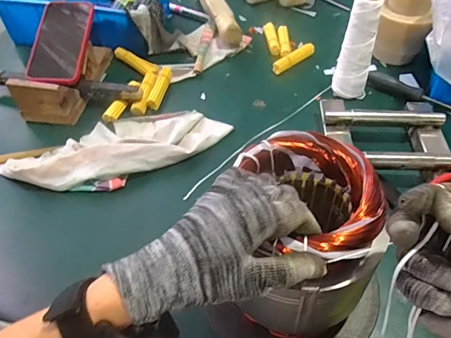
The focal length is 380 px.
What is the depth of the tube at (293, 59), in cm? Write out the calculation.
Opposite edges: (272, 71), (314, 45)
Physical size ~ 9.2 cm
Apparent size = sqrt((314 - 272)**2 + (71 - 45)**2) = 49 px
Distance from the camera = focal length * physical size / apparent size = 380 * 9.2 / 49 = 71.3 cm
